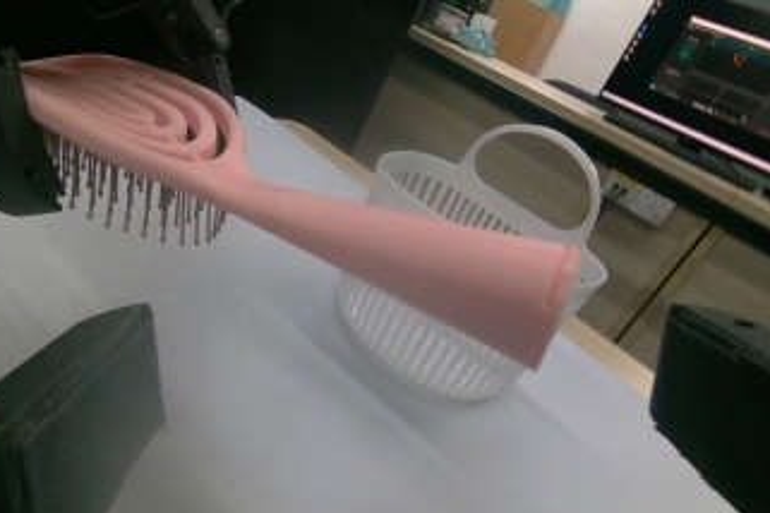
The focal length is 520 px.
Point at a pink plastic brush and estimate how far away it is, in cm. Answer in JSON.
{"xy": [137, 125], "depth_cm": 15.2}
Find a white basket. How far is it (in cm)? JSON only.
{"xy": [440, 360], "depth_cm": 27.6}
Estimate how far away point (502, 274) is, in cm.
11.8
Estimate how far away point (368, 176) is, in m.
0.613
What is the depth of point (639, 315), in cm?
138.8
